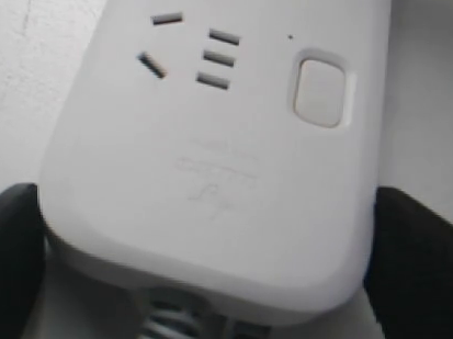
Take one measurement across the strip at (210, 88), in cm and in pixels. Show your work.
Real span ≈ 6.4 cm
Endpoints: (77, 77), (382, 103)
Apparent span = sqrt((382 - 77)^2 + (103 - 77)^2) = 306 px
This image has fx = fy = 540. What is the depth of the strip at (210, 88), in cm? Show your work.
Distance from the camera = focal length * real span / apparent span = 540 * 6.4 / 306 = 11.3 cm
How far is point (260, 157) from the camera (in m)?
0.10
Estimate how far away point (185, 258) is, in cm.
9.4
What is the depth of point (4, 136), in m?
0.13
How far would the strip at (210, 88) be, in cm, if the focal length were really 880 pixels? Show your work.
Distance from the camera = focal length * real span / apparent span = 880 * 6.4 / 306 = 18.4 cm
